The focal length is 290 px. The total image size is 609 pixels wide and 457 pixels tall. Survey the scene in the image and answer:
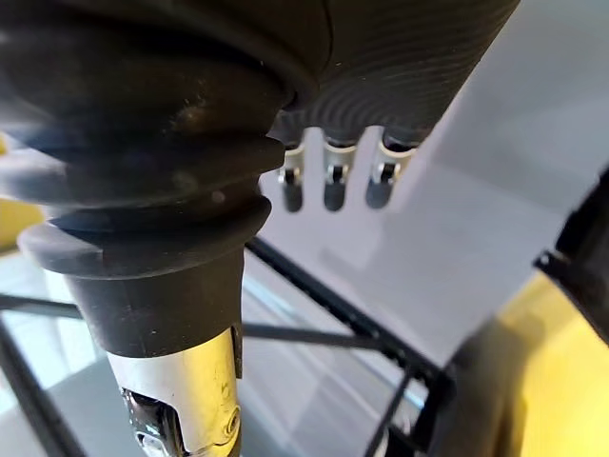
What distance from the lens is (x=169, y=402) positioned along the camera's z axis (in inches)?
3.14

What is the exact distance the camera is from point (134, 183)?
4.7 centimetres

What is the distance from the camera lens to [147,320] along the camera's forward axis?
0.225 ft

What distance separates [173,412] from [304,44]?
0.097 metres

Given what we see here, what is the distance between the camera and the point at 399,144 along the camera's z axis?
0.394ft

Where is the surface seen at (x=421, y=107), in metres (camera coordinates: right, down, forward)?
(0.035, -0.038, 0.081)

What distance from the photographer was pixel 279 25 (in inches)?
1.86

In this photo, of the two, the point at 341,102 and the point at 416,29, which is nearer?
the point at 416,29

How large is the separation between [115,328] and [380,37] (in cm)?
8.6

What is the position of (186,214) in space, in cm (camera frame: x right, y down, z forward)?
(-2.2, -0.5, 5.8)

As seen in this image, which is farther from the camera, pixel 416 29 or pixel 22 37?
pixel 416 29

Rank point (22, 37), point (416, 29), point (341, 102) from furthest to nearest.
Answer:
point (341, 102)
point (416, 29)
point (22, 37)

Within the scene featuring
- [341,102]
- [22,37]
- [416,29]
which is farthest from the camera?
[341,102]

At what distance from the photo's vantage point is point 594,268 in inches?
8.35

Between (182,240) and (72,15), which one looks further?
(182,240)

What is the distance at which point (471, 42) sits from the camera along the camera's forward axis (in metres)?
0.060

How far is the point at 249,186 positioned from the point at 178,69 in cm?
2.7

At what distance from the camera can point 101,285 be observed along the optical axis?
0.063 meters

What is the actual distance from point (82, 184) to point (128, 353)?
0.046m

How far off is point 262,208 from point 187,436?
0.236ft

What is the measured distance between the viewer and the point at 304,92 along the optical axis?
0.199ft

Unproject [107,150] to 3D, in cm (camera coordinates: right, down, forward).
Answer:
(-3.0, -1.4, 4.5)
